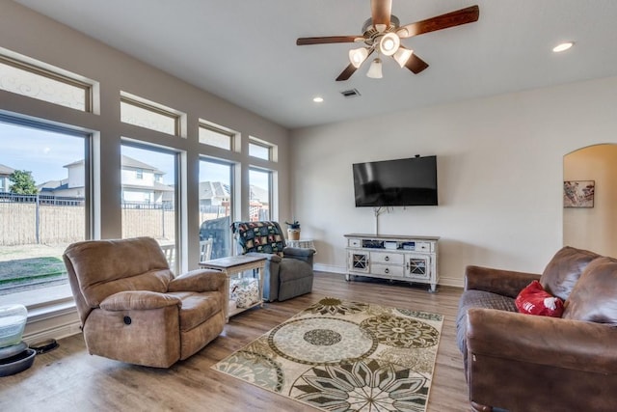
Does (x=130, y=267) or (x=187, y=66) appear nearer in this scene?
(x=130, y=267)

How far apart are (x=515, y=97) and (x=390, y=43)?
10.6ft

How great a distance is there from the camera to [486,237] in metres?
4.34

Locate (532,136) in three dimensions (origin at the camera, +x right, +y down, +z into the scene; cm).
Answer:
(326, -101, 408)

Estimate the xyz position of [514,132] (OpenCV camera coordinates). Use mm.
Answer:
(3068, -1092, 4184)

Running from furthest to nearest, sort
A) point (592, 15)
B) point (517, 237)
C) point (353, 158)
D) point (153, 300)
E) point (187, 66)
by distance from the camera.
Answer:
point (353, 158) > point (517, 237) > point (187, 66) > point (592, 15) > point (153, 300)

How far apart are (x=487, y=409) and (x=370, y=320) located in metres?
1.53

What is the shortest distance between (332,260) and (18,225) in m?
4.42

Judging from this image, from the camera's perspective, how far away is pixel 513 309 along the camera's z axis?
2162 millimetres

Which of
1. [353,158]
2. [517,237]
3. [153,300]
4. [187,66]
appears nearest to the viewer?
[153,300]

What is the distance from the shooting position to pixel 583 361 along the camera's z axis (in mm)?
1389

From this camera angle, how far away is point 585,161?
16.3 ft

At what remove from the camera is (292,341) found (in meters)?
2.63

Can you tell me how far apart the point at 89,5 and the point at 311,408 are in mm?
3603

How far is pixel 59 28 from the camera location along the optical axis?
2.66 m

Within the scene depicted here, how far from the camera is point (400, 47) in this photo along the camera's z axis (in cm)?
219

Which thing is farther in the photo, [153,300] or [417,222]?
[417,222]

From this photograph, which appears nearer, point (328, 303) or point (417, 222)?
point (328, 303)

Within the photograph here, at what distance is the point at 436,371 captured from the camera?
214 centimetres

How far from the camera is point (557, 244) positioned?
3.95 metres

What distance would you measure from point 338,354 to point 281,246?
7.29 ft

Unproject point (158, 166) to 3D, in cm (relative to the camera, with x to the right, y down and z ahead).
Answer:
(-199, -53, 373)

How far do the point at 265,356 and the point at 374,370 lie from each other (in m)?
0.89
